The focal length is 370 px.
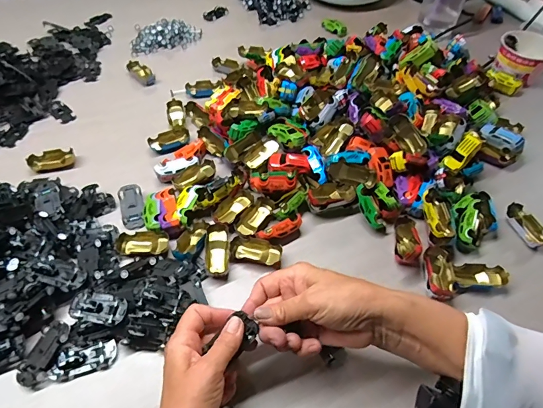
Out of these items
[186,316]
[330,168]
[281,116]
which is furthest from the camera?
[281,116]

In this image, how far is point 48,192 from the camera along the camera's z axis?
19.09 inches

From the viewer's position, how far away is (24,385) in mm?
363

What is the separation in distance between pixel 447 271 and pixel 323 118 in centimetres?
29.1

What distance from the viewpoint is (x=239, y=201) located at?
51.6cm

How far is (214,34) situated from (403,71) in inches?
16.53

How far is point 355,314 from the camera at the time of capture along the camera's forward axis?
0.32 metres

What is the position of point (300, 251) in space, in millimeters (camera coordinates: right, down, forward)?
(38, 62, 489)

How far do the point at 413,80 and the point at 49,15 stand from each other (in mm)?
758

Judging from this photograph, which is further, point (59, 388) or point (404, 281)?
point (404, 281)

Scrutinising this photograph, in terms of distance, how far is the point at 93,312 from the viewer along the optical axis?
1.264ft

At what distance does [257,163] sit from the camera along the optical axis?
56.8cm

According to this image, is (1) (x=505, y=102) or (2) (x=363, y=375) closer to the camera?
(2) (x=363, y=375)

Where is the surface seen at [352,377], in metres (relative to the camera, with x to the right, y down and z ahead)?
(0.083, 0.179, 0.383)

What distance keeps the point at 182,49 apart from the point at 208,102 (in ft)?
0.72

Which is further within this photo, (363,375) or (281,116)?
(281,116)

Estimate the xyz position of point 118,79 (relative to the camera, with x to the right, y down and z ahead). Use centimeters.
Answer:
(-28.5, -23.2, 69.5)

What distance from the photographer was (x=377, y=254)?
0.48 m

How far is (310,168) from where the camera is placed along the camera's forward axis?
1.729ft

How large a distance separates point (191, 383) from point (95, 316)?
0.16 meters

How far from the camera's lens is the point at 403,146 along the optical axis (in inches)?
20.77

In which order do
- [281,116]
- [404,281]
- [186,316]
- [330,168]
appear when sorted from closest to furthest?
[186,316] → [404,281] → [330,168] → [281,116]

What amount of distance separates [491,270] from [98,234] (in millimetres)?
481
